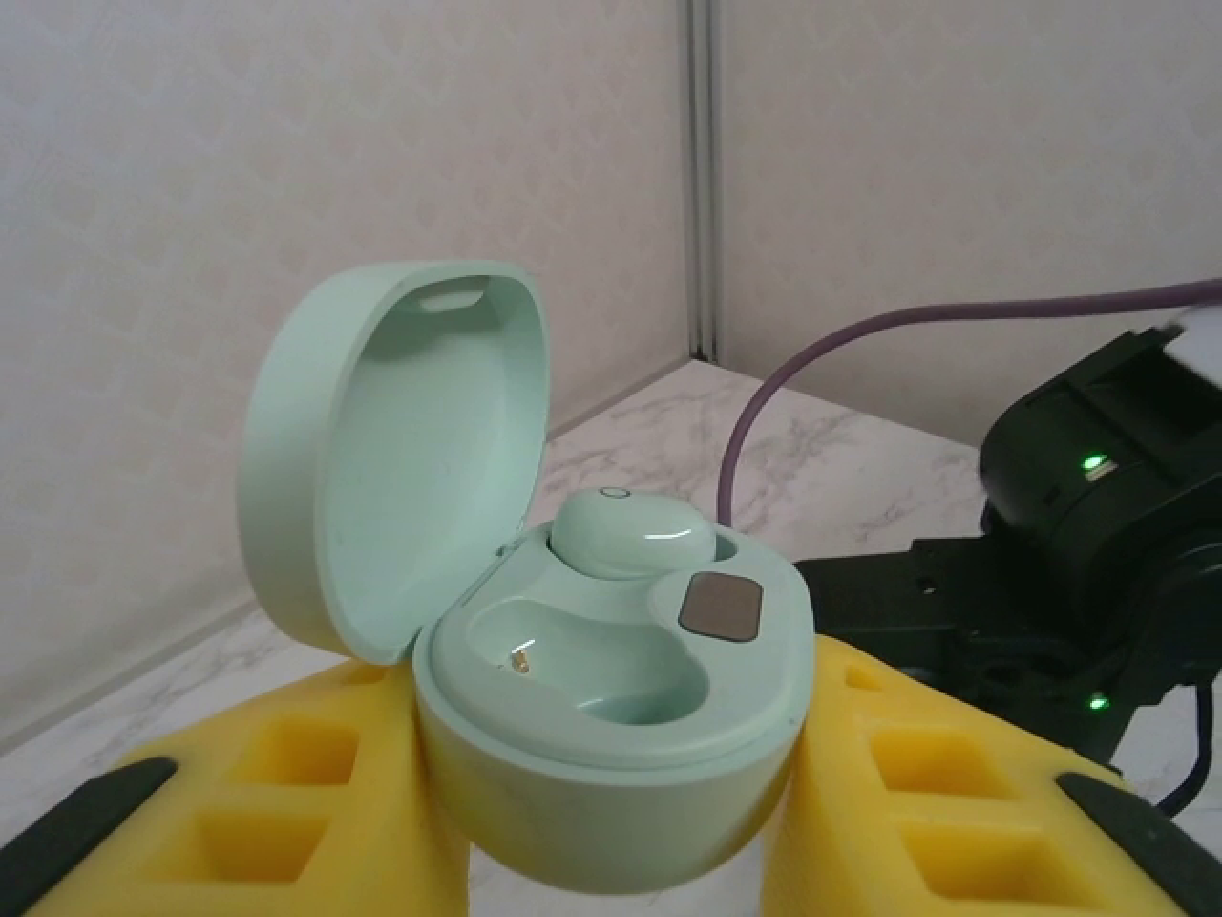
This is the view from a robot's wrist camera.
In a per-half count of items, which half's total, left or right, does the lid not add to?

right

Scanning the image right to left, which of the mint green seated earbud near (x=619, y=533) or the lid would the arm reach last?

the lid

